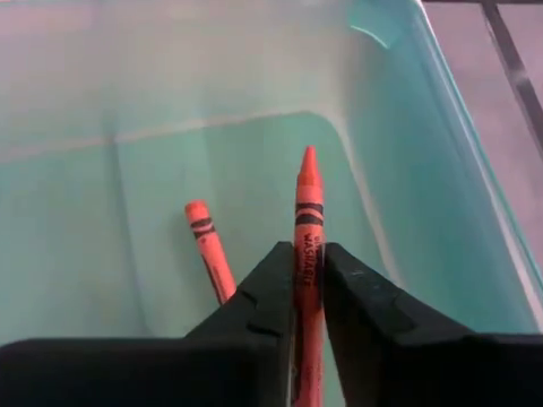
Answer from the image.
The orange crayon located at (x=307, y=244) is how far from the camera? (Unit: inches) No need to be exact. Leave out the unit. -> 4
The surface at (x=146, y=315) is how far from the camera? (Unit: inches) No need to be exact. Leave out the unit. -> 6
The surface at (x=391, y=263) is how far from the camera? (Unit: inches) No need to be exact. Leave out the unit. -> 6
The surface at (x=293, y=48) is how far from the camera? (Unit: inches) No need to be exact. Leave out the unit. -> 8
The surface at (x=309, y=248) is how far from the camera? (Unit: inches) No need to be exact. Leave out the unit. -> 4
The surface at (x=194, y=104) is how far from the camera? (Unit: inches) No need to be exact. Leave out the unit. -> 7
